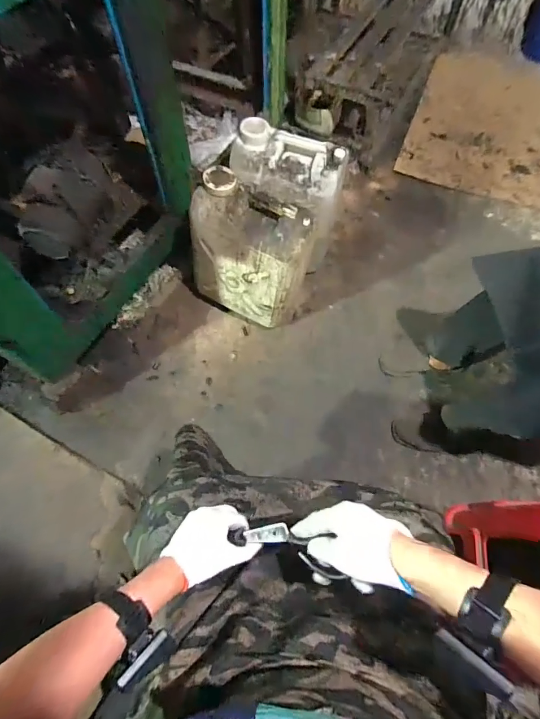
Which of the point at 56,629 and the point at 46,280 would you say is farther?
the point at 46,280

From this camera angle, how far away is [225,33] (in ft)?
5.709

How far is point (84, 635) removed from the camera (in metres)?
0.416

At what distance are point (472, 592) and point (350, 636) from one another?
211 mm

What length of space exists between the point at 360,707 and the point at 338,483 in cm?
38.3

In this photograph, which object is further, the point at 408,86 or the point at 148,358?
the point at 408,86

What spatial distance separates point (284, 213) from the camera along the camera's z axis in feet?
3.228

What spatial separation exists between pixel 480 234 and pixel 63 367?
160.3 cm

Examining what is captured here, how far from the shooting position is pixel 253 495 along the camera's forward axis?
2.158 ft

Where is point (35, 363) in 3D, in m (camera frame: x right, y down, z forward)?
(-0.615, 0.011, 1.031)

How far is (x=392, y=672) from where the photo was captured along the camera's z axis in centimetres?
47.2

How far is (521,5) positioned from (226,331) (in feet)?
6.958

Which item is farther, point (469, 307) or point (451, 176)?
point (451, 176)

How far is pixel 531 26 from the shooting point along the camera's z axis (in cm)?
202.3

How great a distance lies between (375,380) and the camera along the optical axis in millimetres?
1250

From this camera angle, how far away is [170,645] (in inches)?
18.64

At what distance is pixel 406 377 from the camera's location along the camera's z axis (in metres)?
1.218

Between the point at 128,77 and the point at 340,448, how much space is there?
3.501 feet

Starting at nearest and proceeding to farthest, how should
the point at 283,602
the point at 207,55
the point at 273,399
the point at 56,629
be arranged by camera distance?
the point at 56,629 → the point at 283,602 → the point at 273,399 → the point at 207,55

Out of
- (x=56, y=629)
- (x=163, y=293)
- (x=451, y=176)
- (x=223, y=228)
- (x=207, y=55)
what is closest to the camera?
(x=56, y=629)

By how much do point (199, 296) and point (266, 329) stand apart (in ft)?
0.822

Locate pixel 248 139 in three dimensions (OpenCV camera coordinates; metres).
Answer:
(-0.060, -0.627, 1.118)

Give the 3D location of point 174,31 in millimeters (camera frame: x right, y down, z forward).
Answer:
(-427, -1475, 1763)
